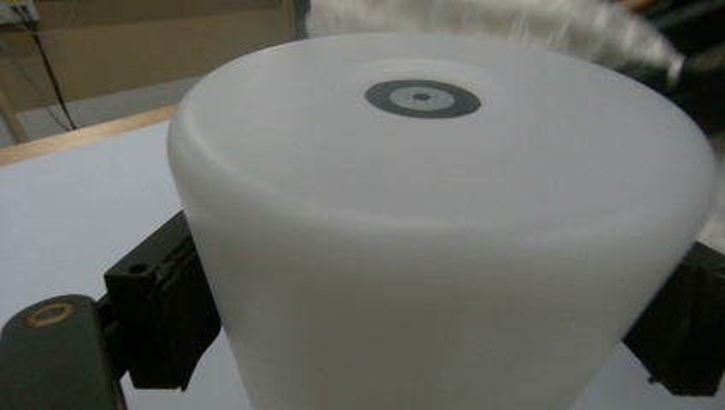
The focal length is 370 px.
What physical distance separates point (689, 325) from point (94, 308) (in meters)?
0.110

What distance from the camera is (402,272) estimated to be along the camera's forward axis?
48mm

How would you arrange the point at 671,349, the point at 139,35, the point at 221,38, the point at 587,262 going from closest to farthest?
1. the point at 587,262
2. the point at 671,349
3. the point at 139,35
4. the point at 221,38

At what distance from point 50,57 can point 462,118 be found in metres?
1.618

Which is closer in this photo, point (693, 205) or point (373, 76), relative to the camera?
point (693, 205)

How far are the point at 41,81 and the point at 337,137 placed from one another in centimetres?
161.4

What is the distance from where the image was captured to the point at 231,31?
1.589 metres

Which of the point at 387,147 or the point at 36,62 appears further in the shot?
the point at 36,62

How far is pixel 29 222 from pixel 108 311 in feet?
0.837

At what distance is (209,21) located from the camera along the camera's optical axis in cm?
151.2

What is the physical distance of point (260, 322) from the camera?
6.4cm

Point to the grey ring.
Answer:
(423, 98)

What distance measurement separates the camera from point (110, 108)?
4.577 feet

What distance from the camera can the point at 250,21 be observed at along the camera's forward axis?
1.626m

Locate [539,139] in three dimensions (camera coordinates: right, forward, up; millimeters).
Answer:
(29, 61, 11)

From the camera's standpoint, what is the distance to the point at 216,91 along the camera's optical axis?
2.77 inches

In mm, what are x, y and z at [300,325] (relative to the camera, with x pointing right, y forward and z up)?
(-10, 58, -19)

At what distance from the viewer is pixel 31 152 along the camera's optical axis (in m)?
0.349
